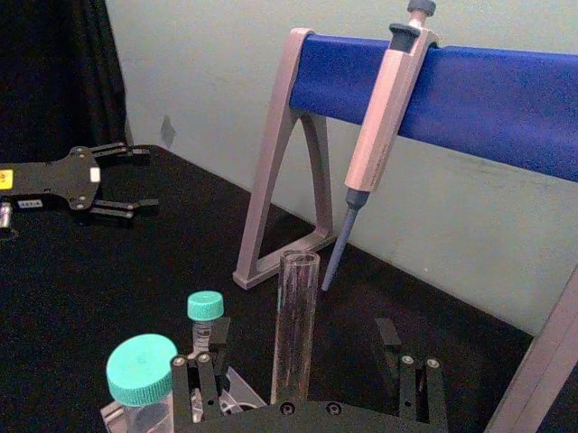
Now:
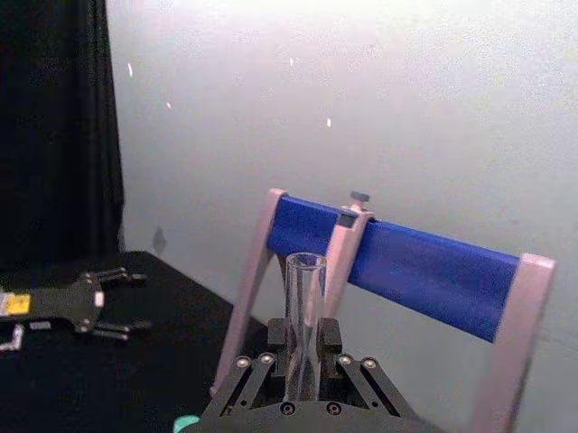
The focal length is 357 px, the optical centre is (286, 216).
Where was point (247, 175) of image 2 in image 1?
[260, 35]
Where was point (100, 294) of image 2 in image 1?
[96, 170]
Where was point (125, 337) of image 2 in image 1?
[129, 215]
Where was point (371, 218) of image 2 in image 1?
[434, 43]
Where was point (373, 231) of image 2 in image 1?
[437, 60]
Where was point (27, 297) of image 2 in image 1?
[9, 172]
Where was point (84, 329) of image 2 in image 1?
[81, 207]
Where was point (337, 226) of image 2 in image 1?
[388, 52]
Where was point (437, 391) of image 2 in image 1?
[488, 272]
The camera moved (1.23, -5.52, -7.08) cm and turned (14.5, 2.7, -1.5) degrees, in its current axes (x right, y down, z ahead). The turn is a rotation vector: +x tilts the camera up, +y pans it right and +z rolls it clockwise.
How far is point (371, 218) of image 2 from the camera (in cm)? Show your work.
In image 1: (434, 43)
Lens distortion: small
With the camera's turn undone = (434, 43) rotated by (-14.5, -2.7, 1.5) degrees = (407, 149)
Disparity in y = 149 - 218 = -69 px
Pixels from centre = 149 - 216 = -67 px
Depth = (focal length · move down - pixels from centre · move ahead) / disparity = (357 · (-5.52) - (-67) · (-7.08)) / (-69) = (-1970.64 - 474.36) / (-69) = -2445 / (-69) = 35.4 cm
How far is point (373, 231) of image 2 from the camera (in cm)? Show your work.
In image 1: (437, 60)
Lens distortion: small
With the camera's turn undone = (437, 60) rotated by (-14.5, -2.7, 1.5) degrees = (410, 164)
Disparity in y = 164 - 231 = -67 px
Pixels from centre = 164 - 216 = -52 px
Depth = (focal length · move down - pixels from centre · move ahead) / disparity = (357 · (-5.52) - (-52) · (-7.08)) / (-67) = (-1970.64 - 368.16) / (-67) = -2338.8 / (-67) = 34.9 cm
